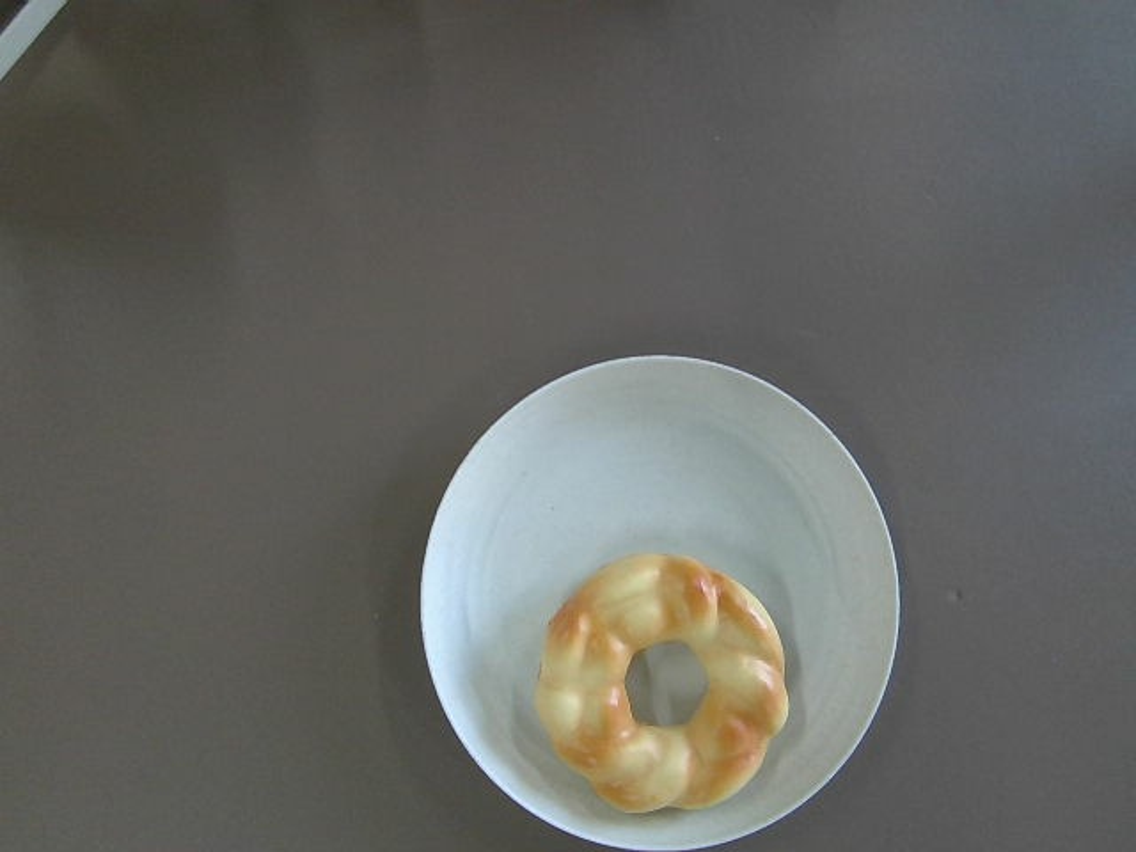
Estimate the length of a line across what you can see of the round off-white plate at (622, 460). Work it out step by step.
Real size ≈ 20.2 cm
Edges: (421, 604), (899, 604)
Size in the image = 899 - 421 = 478 px
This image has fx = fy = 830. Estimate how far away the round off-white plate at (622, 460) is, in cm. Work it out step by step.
Distance = focal length * real size / size in the image = 830 * 20.2 / 478 = 35.1 cm
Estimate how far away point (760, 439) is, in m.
0.369
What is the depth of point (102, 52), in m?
0.376
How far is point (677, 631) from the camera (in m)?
0.341
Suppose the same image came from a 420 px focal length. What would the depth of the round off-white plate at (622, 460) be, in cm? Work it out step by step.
Distance = focal length * real size / size in the image = 420 * 20.2 / 478 = 17.7 cm
